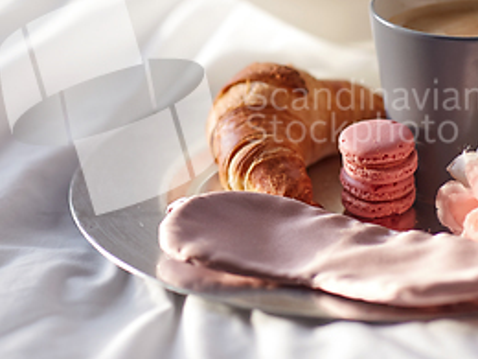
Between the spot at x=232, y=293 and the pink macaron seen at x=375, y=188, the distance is 10.7 centimeters.
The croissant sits 73.2 centimeters from the camera.
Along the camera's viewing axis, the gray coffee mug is 68.2 centimeters out.
